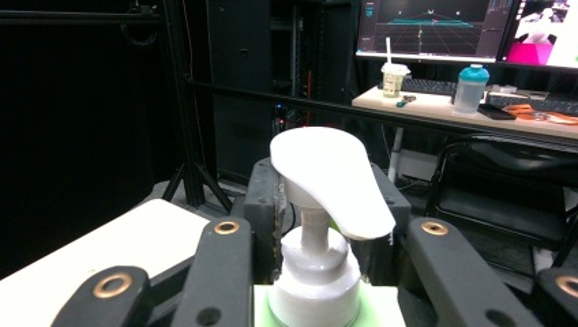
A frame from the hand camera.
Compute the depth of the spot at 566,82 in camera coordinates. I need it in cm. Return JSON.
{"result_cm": 140}

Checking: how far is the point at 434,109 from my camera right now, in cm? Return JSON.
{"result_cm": 105}

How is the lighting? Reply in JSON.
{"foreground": "bright", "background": "mostly dark"}

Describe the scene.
A dark gripper is positioned around a white pump-top dispenser in the foreground. Behind it are a black chair and a desk holding drink containers and other small items, with lit screens above. A pale tabletop is visible at the lower left, and much of the background is dark.

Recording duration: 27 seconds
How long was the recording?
The recording lasted 27 seconds.

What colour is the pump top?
White

